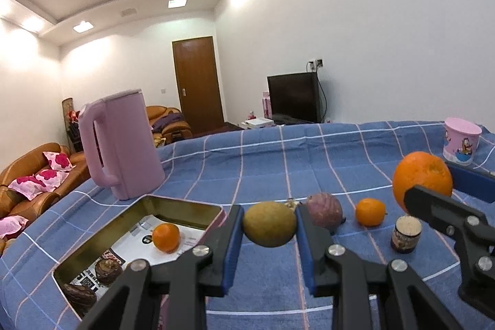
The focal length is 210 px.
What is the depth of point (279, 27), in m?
1.97
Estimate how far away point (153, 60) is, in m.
3.43
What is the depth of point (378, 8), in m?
0.95
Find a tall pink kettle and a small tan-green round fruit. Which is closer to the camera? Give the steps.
Tall pink kettle: at (132, 170), depth ~ 35.9 cm
Small tan-green round fruit: at (270, 224), depth ~ 10.2 cm
Compare the depths: 10.2 < 35.9
Closer to the camera: small tan-green round fruit
